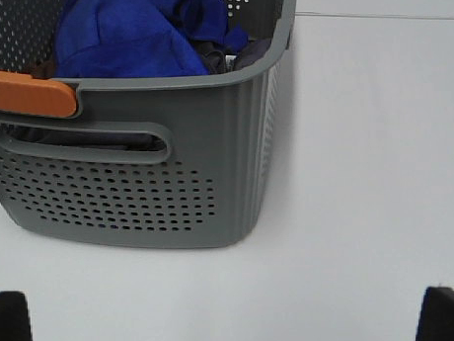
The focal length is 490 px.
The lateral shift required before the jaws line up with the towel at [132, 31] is 3 inches left.
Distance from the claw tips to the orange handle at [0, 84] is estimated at 9 inches.
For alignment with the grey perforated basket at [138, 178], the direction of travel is left.
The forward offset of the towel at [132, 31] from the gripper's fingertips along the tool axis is 17 inches.
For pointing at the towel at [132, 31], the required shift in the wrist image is up.
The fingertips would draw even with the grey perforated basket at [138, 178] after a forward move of 9 inches.
